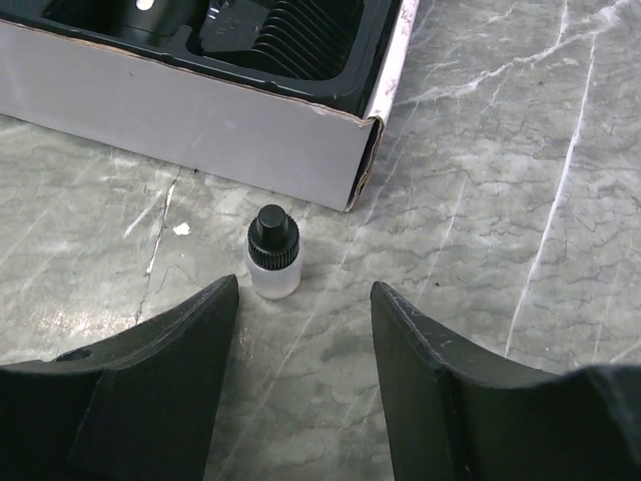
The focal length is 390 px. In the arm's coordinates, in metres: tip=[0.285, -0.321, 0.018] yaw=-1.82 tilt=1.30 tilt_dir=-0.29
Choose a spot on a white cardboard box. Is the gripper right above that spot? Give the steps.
White cardboard box: pixel (200, 120)
Going straight down, the gripper lands at: (302, 293)
Gap right in the image ≈ -0.042 m
Gap up in the image ≈ 0.055 m
Image right, in the arm's axes = (cos(yaw), sin(yaw)) = (cos(-1.82), sin(-1.82)) = (-0.247, -0.969)
Image up, in the arm's axes = (-sin(yaw), cos(yaw)) = (0.969, -0.247)
Move = gap right × image right + gap up × image up = -0.042 × (-0.247, -0.969) + 0.055 × (0.969, -0.247) = (0.064, 0.027) m
Target = tip + move = (0.285, -0.321) + (0.064, 0.027) = (0.349, -0.294) m
Length of the move = √(0.064² + 0.027²) = 0.069 m
Lined up (within 0.02 m)? 0.069 ≥ 0.02, so no
